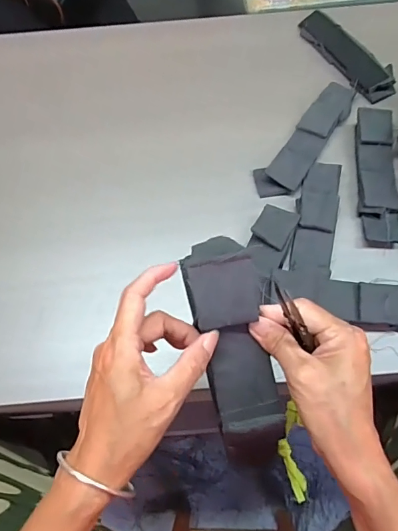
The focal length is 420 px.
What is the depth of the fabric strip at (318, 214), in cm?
50.7
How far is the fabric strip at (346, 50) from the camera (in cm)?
63.0
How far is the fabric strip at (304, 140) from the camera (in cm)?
55.9
